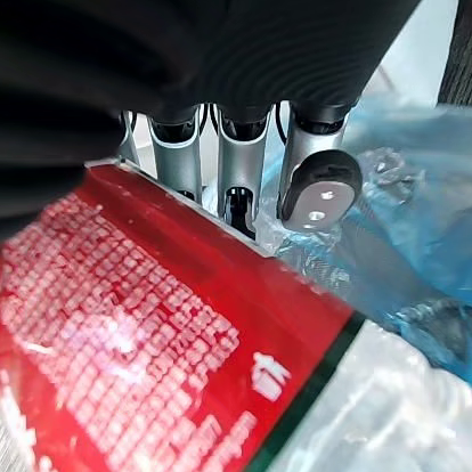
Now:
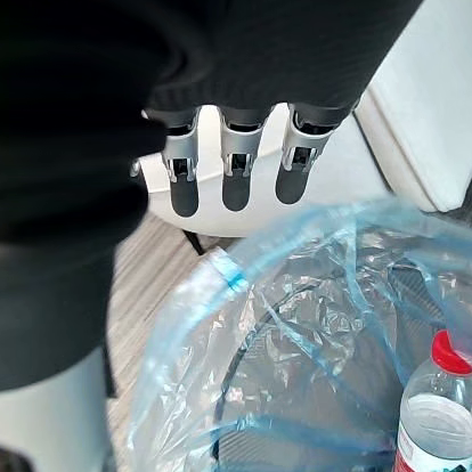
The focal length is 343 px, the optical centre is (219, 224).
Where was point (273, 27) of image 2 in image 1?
on the gripper
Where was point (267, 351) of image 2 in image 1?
hidden
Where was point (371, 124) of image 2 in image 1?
hidden
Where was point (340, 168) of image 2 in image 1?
hidden
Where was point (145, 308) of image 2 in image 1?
hidden
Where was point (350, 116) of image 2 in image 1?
hidden
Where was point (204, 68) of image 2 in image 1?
on the gripper
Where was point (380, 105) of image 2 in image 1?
hidden
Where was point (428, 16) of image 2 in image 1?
out of view
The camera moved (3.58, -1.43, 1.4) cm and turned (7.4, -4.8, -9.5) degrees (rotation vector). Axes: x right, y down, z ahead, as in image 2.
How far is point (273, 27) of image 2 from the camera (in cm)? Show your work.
In image 1: it moves with the camera, so can't triangulate
Estimated depth ≈ 5.2 cm
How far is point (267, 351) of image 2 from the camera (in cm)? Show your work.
In image 1: hidden, so can't triangulate
Estimated depth ≈ 26.3 cm
